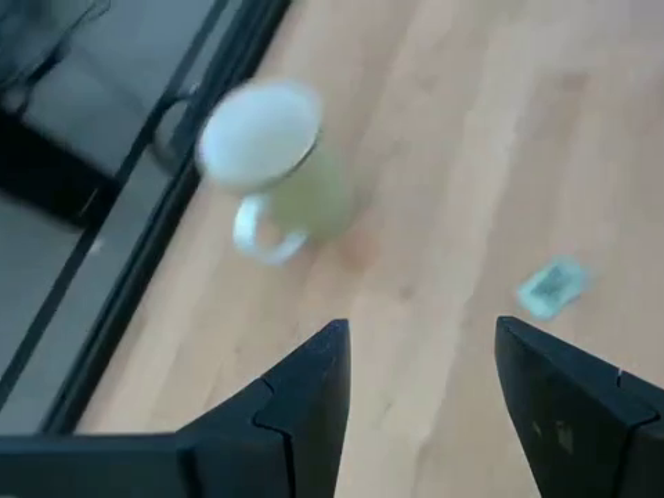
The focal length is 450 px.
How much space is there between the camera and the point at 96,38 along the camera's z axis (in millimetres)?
2402

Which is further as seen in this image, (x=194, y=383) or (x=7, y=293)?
(x=7, y=293)

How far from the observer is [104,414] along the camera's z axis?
1.404 feet

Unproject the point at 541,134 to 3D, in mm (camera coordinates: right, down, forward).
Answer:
(192, -105, 394)

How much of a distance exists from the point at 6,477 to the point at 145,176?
2.054 m

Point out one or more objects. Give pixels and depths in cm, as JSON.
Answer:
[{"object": "packet", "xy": [551, 288], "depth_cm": 33.8}]

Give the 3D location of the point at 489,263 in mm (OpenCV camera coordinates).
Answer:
(132, 12, 364)

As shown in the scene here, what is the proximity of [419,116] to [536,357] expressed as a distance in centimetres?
39.8

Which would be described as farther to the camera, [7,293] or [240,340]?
[7,293]

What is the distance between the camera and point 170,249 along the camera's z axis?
1.568 ft

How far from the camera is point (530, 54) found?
0.430 m

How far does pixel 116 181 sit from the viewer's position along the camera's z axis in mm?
1937

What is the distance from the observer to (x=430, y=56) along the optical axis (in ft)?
1.541

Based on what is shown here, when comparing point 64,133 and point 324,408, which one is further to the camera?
point 64,133

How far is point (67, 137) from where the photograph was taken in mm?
2154

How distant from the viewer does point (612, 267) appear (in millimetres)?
330

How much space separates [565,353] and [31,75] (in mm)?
2969

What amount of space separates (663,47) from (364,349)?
39.2cm
